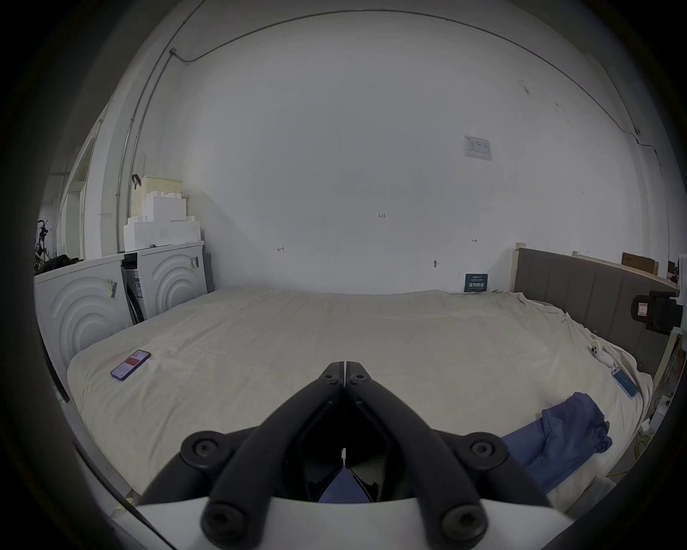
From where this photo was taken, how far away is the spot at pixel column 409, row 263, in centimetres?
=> From where the picture was taken, the spot at pixel column 409, row 263 is about 118.0 centimetres away.
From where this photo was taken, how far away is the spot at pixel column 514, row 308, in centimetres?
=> From where the picture was taken, the spot at pixel column 514, row 308 is about 75.0 centimetres away.
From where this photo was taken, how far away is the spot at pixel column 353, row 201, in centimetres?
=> From where the picture was taken, the spot at pixel column 353, row 201 is about 115.1 centimetres away.
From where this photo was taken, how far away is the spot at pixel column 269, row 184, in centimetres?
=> From where the picture was taken, the spot at pixel column 269, row 184 is about 118.7 centimetres away.
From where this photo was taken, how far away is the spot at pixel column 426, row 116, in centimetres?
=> From where the picture was taken, the spot at pixel column 426, row 116 is about 96.9 centimetres away.
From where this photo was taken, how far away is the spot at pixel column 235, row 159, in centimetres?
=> From where the picture was taken, the spot at pixel column 235, row 159 is about 117.5 centimetres away.
